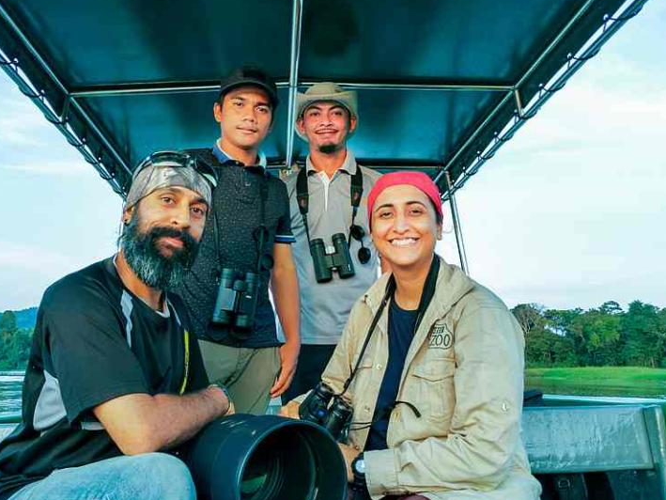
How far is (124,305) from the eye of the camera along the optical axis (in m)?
1.61

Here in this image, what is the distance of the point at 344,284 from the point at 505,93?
2874 mm

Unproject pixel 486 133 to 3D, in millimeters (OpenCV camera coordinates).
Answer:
(1399, -1066, 5758)

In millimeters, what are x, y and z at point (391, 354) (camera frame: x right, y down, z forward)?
(186, 336, 2046)

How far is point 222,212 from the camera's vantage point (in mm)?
2700

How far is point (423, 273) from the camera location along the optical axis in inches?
81.3

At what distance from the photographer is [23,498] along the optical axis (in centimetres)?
137

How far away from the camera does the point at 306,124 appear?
3.19 metres

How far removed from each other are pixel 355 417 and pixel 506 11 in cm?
314

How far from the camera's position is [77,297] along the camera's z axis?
1.50 metres

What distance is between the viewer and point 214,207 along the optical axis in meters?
2.71

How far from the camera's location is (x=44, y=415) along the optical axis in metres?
1.50

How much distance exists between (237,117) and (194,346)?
132 cm

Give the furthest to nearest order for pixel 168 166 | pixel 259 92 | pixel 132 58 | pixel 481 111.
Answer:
pixel 481 111 → pixel 132 58 → pixel 259 92 → pixel 168 166

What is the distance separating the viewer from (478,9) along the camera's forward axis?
4.09m

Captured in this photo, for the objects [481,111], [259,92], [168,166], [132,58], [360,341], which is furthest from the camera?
[481,111]

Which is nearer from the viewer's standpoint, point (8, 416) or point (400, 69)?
point (8, 416)

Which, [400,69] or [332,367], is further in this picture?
[400,69]

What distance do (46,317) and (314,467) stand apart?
0.73m

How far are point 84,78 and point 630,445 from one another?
4.25 m

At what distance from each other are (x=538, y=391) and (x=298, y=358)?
1161mm

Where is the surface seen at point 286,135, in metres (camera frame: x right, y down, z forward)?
(-0.45, -1.08, 5.87)

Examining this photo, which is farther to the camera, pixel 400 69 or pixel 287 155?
pixel 287 155
